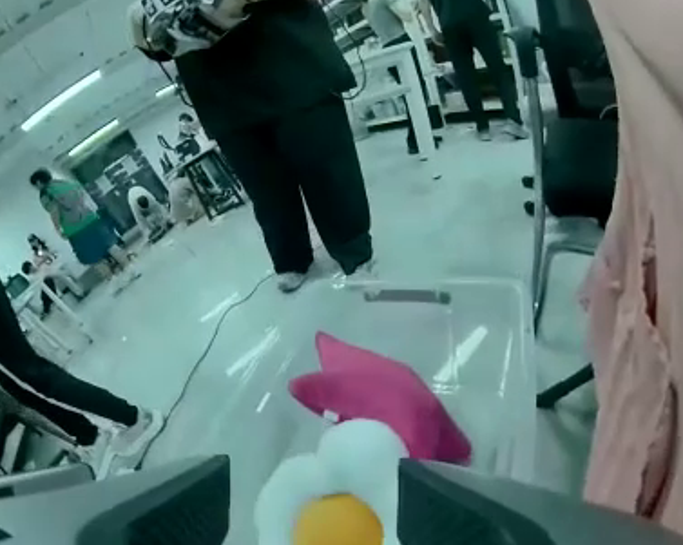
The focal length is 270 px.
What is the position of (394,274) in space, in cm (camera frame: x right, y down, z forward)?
(20.3, 0.4, 105.9)

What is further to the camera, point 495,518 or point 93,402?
point 93,402

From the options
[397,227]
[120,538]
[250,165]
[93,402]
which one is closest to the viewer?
[120,538]

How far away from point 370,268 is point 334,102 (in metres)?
0.613

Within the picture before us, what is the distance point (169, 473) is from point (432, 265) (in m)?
1.049

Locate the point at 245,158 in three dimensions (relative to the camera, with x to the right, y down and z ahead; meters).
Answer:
(-0.324, -0.407, 0.910)

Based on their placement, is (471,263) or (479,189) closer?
(471,263)

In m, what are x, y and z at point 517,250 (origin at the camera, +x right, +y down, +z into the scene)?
(0.643, -0.099, 0.935)

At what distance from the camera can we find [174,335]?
1.277 m

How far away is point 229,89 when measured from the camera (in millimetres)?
752

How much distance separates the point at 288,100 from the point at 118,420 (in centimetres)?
116.3

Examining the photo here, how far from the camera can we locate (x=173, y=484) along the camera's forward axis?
4.9 cm

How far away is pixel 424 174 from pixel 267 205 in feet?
3.976

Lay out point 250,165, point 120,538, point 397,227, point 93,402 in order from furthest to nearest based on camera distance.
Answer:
point 397,227, point 250,165, point 93,402, point 120,538

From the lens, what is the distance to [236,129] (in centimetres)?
84.3

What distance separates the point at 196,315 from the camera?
135.2 cm

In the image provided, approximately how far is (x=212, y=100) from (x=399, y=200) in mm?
1103

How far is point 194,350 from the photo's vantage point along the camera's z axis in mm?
1100

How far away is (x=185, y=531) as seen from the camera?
0.047 m

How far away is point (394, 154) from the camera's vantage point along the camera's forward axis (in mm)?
2443

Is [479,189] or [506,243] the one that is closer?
[506,243]

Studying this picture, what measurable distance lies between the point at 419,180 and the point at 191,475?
190.9 centimetres

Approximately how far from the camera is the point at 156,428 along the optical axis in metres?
0.748
